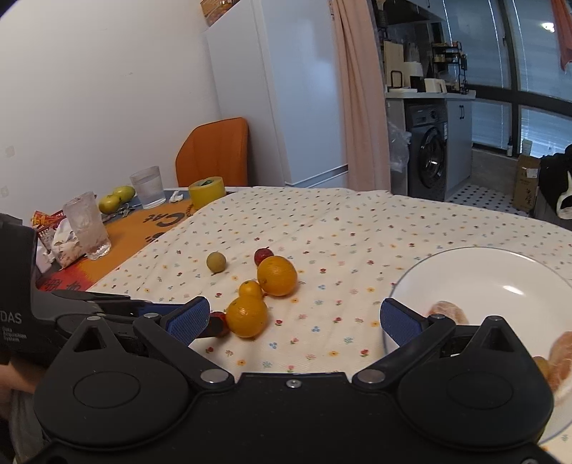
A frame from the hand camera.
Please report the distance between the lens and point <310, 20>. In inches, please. 33.0in from the camera.
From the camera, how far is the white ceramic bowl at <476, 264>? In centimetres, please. Maybe 22.1cm.
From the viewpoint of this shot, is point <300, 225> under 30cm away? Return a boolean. False
